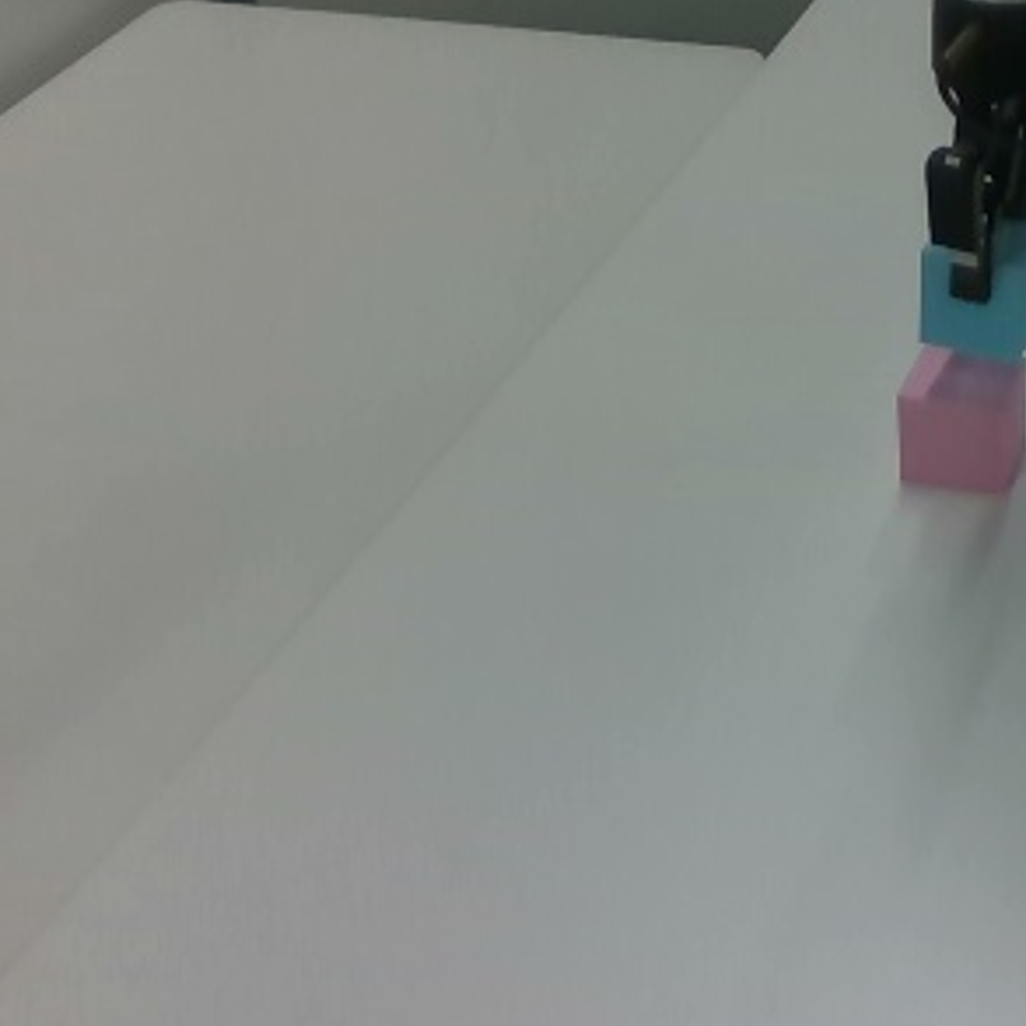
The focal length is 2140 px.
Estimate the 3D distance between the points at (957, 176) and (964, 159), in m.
0.009
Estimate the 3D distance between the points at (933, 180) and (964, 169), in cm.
1.9
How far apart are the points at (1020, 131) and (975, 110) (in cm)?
3.2
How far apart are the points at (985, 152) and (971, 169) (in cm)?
2.7
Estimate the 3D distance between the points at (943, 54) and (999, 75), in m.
0.03
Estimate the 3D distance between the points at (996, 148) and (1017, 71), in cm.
4.7
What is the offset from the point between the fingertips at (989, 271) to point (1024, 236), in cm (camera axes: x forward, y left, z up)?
0.9, -2.1, 2.1
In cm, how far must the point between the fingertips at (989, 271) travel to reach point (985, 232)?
6.2
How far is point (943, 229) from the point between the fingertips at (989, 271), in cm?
7.6
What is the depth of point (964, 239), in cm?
113.0
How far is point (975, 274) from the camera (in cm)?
116.0
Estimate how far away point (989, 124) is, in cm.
110.5
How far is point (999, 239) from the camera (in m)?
1.22
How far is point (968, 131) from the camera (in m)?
1.11
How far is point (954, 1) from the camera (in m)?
1.09
